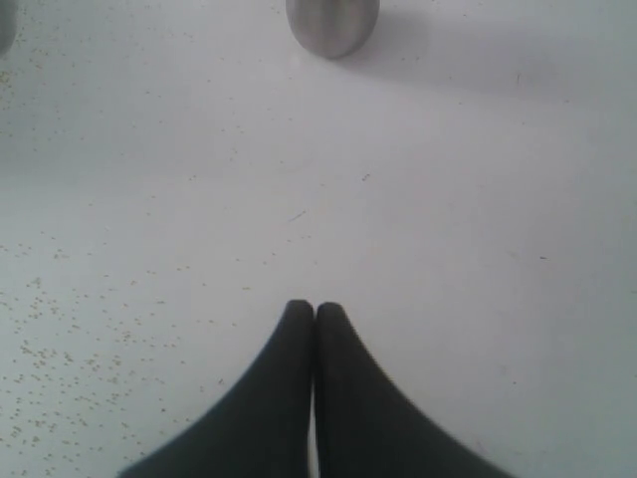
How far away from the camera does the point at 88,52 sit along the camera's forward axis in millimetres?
416

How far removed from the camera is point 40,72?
0.408m

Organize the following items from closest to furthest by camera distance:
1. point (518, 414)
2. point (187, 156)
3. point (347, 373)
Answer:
1. point (347, 373)
2. point (518, 414)
3. point (187, 156)

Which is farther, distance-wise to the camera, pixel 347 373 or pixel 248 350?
pixel 248 350

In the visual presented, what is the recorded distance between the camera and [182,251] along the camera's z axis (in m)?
0.357

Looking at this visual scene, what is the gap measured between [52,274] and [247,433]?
1.100 ft

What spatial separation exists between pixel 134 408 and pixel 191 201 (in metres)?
0.147

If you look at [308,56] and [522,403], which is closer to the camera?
[522,403]

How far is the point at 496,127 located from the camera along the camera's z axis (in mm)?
397

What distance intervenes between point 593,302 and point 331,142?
222mm

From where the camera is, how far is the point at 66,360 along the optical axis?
33.1 cm

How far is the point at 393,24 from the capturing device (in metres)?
0.432

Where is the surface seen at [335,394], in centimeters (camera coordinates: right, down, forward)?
(0.3, 2.8, 7.9)

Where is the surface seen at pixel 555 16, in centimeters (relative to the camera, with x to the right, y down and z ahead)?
(21.1, -17.9, 43.7)

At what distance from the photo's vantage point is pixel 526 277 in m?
0.355

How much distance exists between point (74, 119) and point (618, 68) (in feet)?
1.480

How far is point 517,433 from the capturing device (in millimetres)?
319
